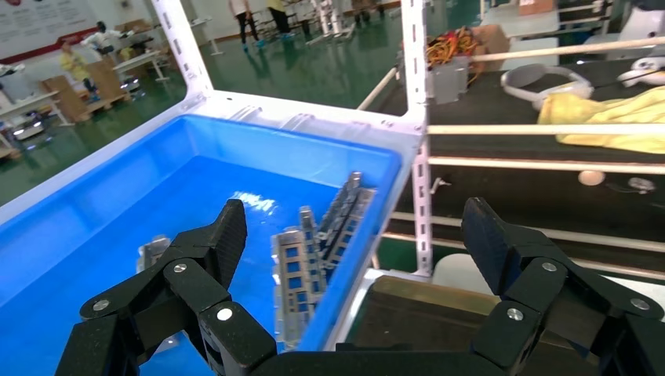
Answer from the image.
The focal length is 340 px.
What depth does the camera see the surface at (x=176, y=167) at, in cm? It's about 53.3 cm away.
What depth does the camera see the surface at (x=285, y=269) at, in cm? It's about 35.0 cm away.
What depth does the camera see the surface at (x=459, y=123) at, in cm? It's about 124.8 cm away.
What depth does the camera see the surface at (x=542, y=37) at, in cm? It's about 294.9 cm away.
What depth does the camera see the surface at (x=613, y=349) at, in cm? It's about 9.0 cm away.
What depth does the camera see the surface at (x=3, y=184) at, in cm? It's about 344.0 cm away.
